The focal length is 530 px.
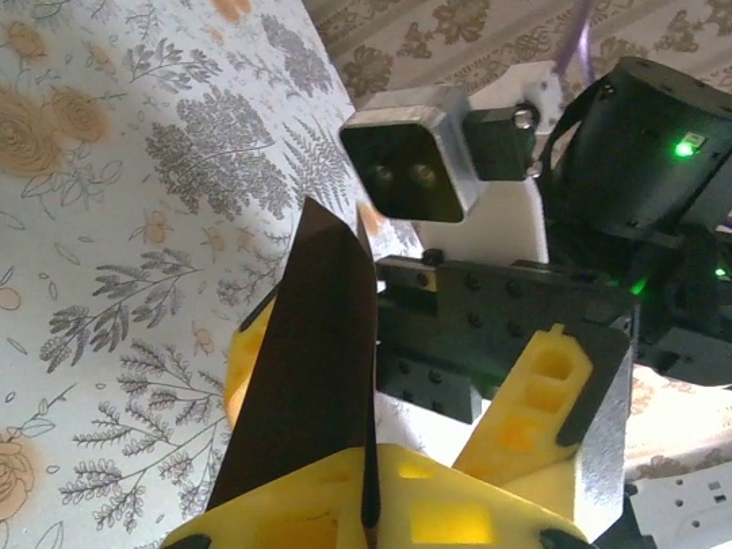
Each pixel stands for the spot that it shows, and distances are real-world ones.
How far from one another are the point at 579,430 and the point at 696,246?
14.7 centimetres

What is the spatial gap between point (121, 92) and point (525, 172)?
23.9 cm

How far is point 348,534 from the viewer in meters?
0.064

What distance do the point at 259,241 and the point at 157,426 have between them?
158mm

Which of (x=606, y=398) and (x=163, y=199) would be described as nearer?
(x=606, y=398)

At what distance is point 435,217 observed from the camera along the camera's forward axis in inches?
7.35

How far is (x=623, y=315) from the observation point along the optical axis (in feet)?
0.491

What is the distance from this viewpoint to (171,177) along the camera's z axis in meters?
0.306

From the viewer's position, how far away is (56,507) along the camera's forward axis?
0.603 feet

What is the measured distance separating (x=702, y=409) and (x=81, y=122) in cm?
75.7

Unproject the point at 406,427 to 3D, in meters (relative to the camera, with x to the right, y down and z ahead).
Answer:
(0.035, 0.132, 0.451)

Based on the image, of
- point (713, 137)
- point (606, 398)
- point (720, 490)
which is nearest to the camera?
point (606, 398)

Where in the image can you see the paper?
(313,349)

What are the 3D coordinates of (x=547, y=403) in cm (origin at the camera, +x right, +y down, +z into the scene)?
(4.7, 3.4, 13.7)

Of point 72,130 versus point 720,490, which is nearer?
point 72,130

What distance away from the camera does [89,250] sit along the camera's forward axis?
23.7 centimetres

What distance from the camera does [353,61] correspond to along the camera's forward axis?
0.707 m

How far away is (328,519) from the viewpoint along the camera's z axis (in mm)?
71
